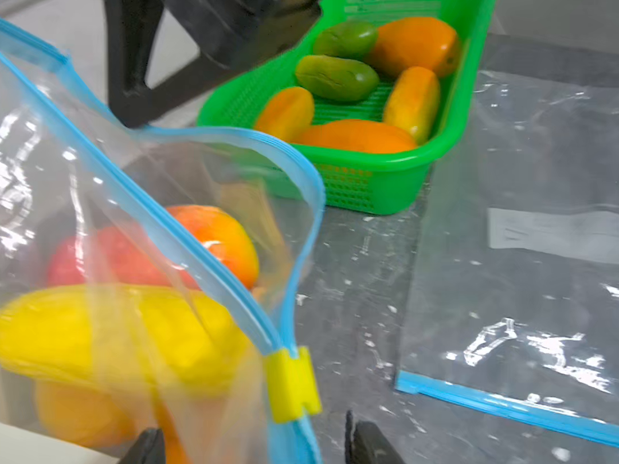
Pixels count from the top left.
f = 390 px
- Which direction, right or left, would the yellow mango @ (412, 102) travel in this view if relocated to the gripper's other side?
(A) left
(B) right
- A
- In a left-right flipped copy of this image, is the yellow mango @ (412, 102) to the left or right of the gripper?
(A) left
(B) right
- A
